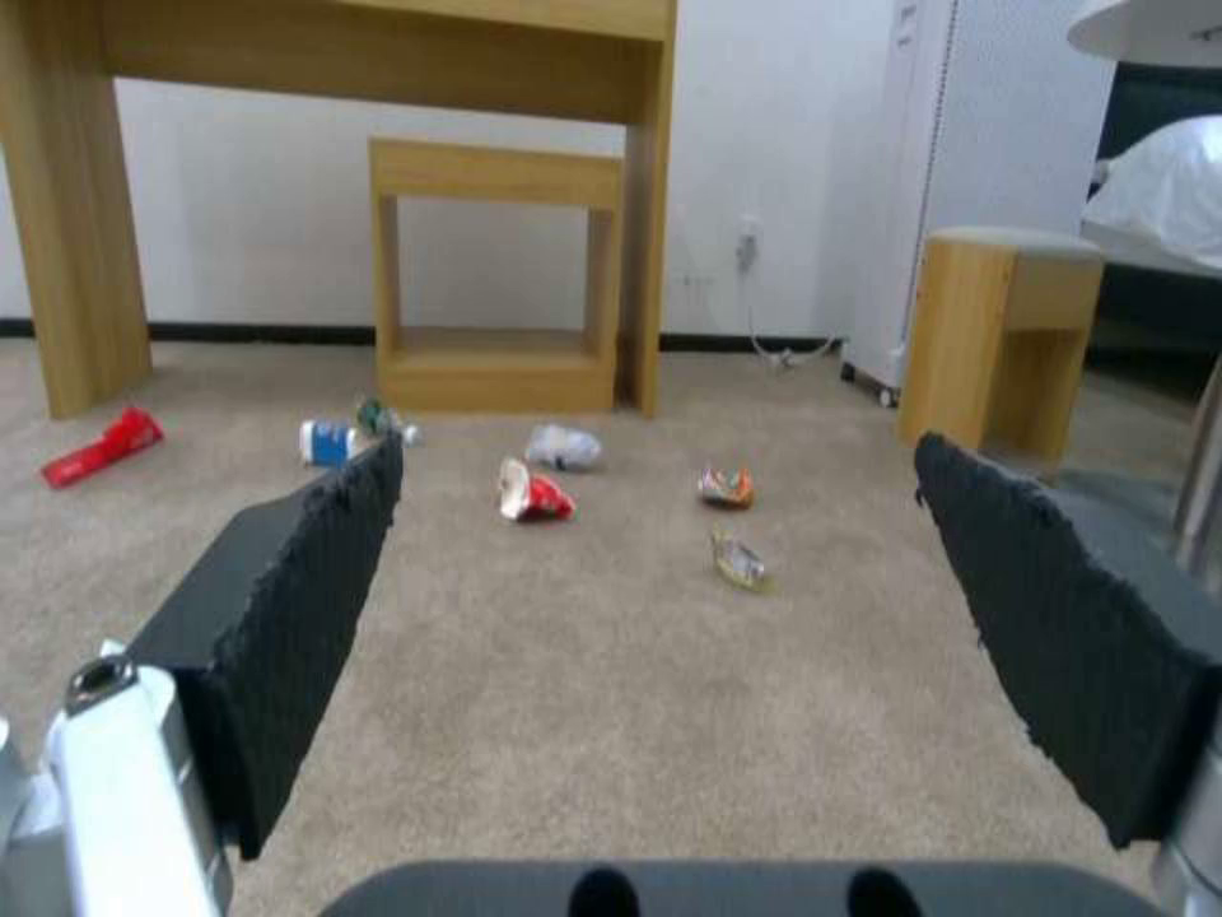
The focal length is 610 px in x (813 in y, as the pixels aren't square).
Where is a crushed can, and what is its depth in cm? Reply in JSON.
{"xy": [726, 487], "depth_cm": 113.9}
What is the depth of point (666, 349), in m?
2.193
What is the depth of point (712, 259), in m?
2.155
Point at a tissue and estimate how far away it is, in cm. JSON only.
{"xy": [560, 446], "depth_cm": 122.4}
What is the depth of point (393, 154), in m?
1.336
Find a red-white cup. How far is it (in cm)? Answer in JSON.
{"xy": [532, 490], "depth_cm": 103.7}
